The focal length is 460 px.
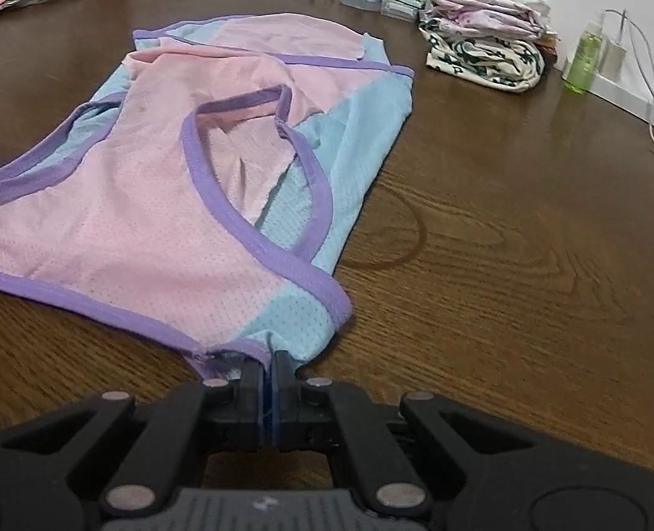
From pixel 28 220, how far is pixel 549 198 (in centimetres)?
33.8

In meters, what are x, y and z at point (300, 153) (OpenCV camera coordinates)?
(-0.016, -0.069, 0.280)

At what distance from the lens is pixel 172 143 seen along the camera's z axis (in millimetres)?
265

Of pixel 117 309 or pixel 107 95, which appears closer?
pixel 117 309

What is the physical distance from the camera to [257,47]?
0.428 m

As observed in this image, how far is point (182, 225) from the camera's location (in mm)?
218

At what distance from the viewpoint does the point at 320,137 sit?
1.007 feet

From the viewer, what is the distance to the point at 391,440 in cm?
7.5

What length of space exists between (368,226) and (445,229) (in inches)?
1.84

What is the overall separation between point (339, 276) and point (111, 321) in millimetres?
105

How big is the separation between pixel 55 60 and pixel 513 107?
0.473 metres

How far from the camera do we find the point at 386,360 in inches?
7.38

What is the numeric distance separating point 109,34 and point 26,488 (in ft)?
1.764

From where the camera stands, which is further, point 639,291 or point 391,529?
point 639,291

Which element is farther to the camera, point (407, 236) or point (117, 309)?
point (407, 236)

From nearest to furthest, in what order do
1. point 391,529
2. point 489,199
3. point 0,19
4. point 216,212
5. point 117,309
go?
point 391,529 < point 117,309 < point 216,212 < point 489,199 < point 0,19

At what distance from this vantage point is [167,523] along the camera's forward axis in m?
0.049

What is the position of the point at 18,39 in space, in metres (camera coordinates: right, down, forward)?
(-0.371, -0.280, 0.424)

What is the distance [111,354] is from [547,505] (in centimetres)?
16.2

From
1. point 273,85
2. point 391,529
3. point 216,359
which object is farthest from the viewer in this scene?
point 273,85

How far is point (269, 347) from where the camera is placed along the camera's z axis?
6.38 inches

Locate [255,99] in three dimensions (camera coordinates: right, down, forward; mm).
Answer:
(-50, -121, 318)

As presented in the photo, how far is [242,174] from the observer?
0.259 metres
